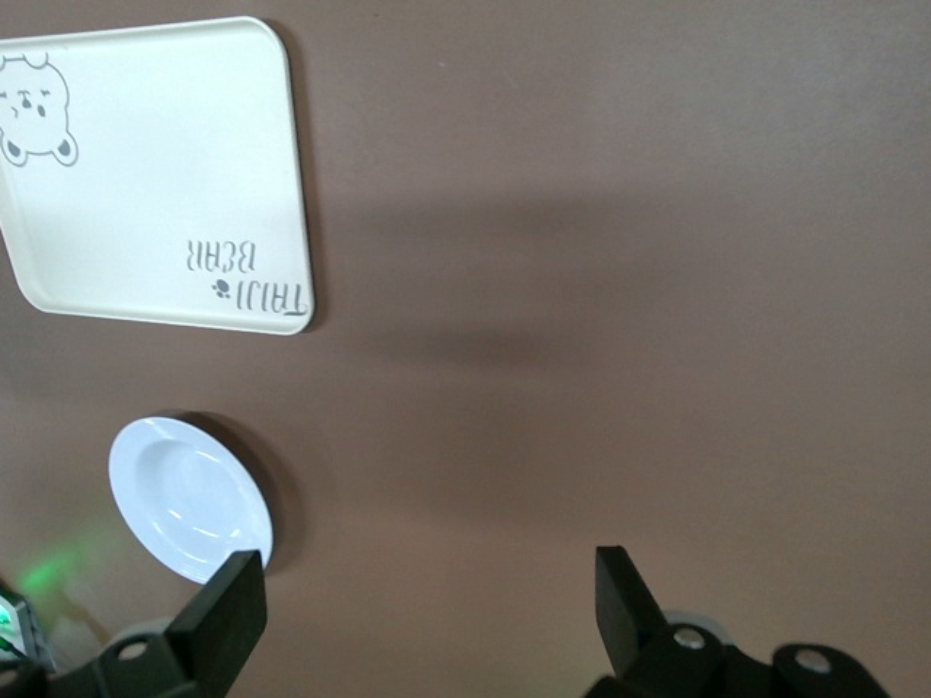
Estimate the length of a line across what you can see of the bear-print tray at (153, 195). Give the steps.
Actual span ≈ 26.9 cm
Edges: (134, 29), (162, 321)
Span in the image = sqrt((162 - 134)^2 + (321 - 29)^2) = 293 px
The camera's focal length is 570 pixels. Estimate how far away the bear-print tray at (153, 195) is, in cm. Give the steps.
Distance from the camera = focal length * actual span / span in the image = 570 * 26.9 / 293 = 52.3 cm
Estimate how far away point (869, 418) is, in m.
0.401
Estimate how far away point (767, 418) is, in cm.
42.4
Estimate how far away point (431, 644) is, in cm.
62.0
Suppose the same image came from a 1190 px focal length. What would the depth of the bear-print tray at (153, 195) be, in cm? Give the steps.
Distance from the camera = focal length * actual span / span in the image = 1190 * 26.9 / 293 = 109.3 cm
